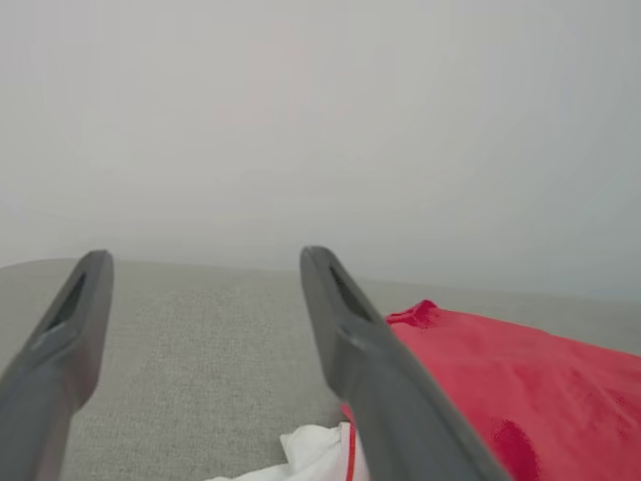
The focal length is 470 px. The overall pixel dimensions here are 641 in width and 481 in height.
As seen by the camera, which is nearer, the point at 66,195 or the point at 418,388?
the point at 418,388

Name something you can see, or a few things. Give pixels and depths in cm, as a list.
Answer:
- pale wall [212, 52]: 50.3 cm

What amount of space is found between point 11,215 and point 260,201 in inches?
13.16

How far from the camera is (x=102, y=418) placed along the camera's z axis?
0.307 m

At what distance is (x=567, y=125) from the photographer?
639 millimetres

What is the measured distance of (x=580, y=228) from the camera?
72.2 cm

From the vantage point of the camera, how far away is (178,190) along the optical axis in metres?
0.583

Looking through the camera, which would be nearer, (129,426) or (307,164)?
(129,426)

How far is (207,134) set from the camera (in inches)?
21.73

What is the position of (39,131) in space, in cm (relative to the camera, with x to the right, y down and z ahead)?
(-33.7, -13.1, 50.7)

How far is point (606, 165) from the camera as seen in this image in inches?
26.75

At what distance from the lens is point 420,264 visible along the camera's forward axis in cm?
70.8

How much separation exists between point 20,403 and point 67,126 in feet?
1.780

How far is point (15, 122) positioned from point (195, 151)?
0.224m

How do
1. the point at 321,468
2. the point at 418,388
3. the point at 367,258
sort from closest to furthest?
the point at 418,388, the point at 321,468, the point at 367,258

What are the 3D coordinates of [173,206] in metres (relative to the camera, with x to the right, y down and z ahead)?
(-0.190, -0.042, 0.593)

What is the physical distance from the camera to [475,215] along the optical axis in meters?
0.682

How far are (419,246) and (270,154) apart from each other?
0.817 ft
